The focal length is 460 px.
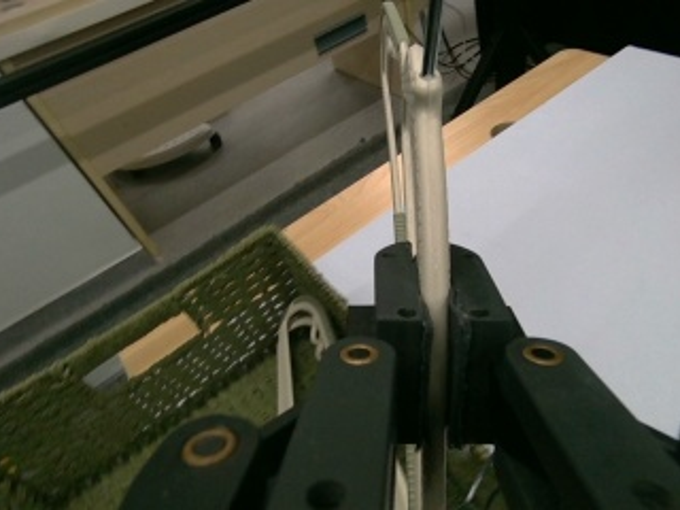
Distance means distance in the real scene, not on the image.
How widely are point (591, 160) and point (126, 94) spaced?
3.979ft

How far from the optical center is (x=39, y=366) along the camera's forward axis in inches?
52.88

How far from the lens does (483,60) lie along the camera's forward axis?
1.503 meters

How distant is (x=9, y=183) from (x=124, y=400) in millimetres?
1099

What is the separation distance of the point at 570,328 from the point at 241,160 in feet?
5.316

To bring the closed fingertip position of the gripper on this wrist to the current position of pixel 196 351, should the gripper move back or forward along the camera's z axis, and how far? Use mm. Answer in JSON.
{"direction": "forward", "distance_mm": 274}

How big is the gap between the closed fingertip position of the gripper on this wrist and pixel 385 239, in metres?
0.390

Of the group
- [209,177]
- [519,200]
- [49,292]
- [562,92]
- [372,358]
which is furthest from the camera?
[209,177]

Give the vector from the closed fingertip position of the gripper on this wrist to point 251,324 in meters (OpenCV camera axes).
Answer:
(-0.094, 0.052, 0.295)

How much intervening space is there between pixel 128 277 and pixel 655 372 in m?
1.487

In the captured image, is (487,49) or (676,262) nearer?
(676,262)

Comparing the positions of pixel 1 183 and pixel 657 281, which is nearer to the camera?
pixel 657 281

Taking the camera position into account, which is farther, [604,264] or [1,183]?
[1,183]

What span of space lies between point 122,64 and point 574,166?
1.189 meters

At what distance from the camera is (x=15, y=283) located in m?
1.338

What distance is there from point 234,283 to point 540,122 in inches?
17.32

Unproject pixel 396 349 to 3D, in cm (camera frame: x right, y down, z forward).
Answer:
(1.0, 1.6, 8.0)

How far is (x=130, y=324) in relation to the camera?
0.338 m

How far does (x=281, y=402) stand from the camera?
37.6 cm

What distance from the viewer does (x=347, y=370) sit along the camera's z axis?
0.227 feet

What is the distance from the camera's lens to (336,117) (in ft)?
6.187

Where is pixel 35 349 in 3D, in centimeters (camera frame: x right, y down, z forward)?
(-87.7, 27.4, 139.9)

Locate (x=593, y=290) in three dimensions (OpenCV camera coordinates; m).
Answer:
(0.226, 0.031, 0.392)

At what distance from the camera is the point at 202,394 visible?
16.14 inches

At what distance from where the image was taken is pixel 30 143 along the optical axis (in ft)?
3.887

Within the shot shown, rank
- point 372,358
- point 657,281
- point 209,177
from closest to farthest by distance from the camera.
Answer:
point 372,358 < point 657,281 < point 209,177

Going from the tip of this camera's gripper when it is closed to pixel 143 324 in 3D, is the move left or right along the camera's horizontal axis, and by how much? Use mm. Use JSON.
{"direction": "left", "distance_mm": 159}
